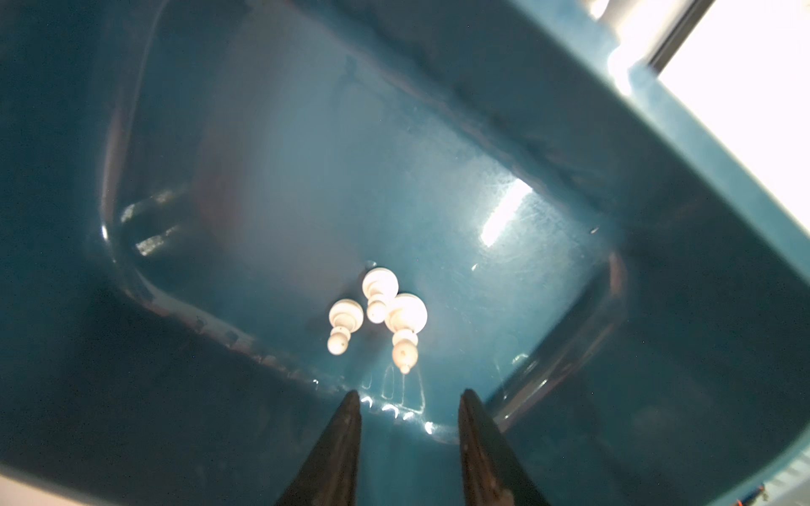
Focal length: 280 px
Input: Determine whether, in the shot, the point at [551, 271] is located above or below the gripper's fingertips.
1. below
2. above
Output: 2.
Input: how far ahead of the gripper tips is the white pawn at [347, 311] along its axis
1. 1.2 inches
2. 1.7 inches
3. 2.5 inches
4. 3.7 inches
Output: 2.
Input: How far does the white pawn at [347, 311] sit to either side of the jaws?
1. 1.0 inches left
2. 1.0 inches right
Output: 1.
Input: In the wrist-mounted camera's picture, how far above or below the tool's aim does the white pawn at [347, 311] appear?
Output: 0.2 inches up
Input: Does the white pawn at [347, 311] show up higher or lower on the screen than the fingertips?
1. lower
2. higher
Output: 2.
